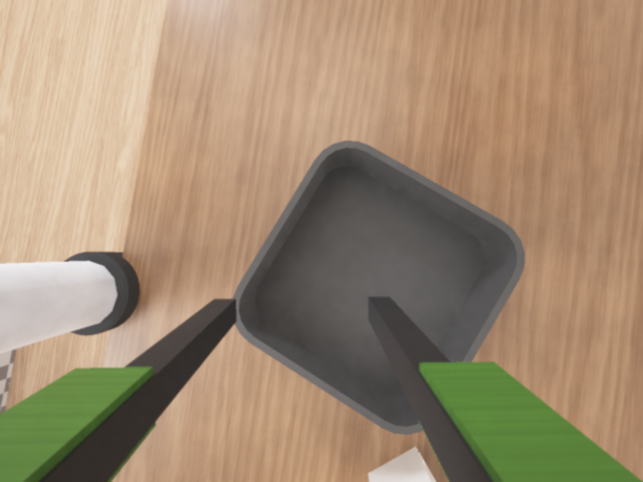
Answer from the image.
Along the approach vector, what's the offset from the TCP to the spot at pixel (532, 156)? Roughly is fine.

140 millimeters

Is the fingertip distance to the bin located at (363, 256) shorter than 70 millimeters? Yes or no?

No

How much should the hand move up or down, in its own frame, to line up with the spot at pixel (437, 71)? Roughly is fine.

Up: 219 millimeters

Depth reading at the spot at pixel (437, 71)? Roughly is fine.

306 millimeters

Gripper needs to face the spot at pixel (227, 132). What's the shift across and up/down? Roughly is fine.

Left: 95 millimeters / up: 154 millimeters

